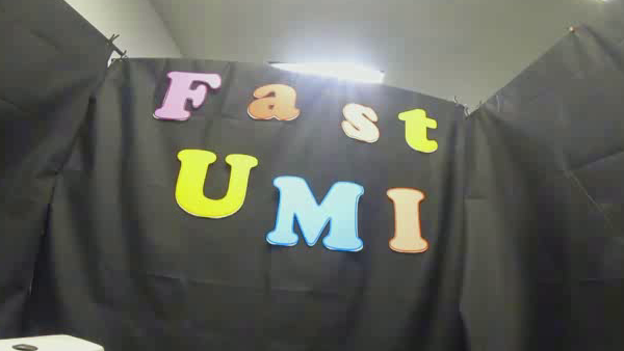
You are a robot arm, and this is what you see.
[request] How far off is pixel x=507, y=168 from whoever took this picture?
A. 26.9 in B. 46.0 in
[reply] B
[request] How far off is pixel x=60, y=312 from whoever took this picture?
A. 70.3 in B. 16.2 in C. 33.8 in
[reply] C
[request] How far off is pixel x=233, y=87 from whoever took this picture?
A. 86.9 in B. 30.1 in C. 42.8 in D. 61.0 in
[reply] D
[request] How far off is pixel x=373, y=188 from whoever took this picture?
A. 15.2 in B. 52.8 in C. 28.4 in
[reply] B
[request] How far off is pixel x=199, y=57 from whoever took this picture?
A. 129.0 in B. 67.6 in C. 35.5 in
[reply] A
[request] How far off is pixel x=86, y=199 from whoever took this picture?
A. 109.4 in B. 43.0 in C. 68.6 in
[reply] B
